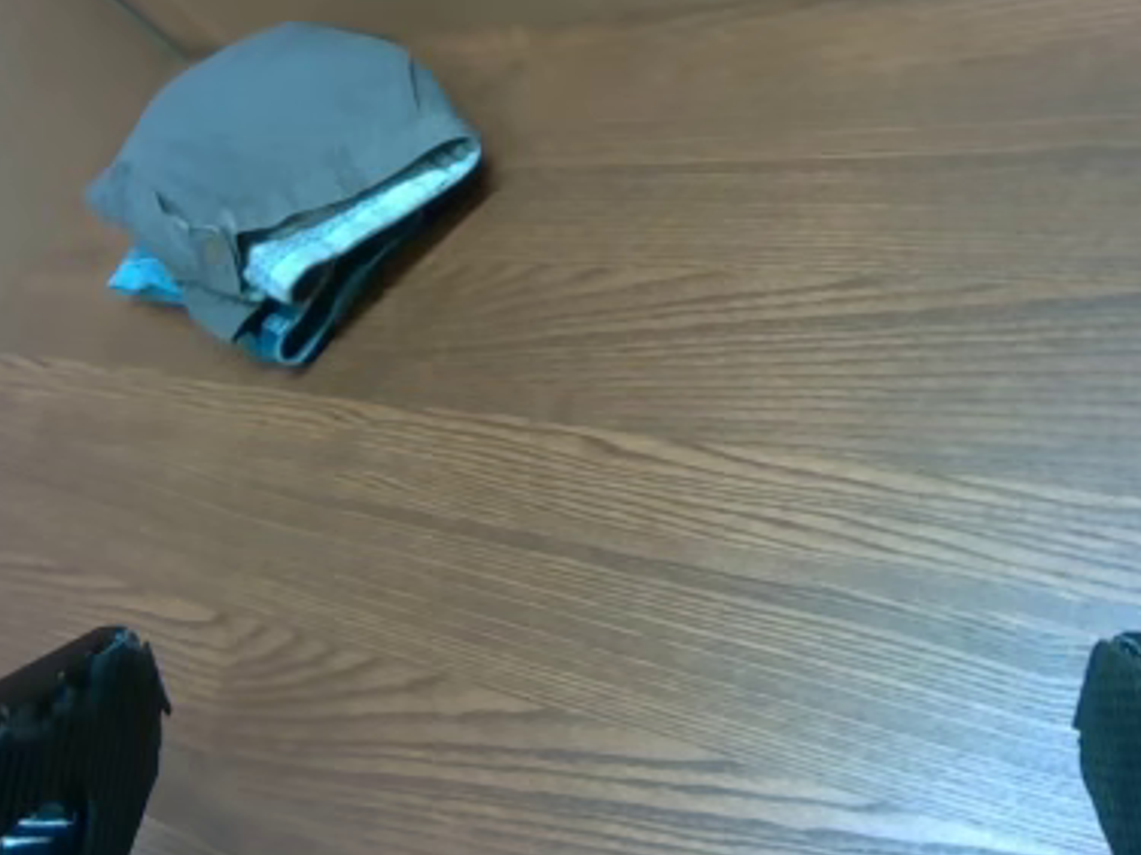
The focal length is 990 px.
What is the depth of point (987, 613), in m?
0.47
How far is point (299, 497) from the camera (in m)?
0.68
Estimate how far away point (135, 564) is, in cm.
70.6
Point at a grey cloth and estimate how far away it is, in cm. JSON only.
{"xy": [305, 114], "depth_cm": 77.5}
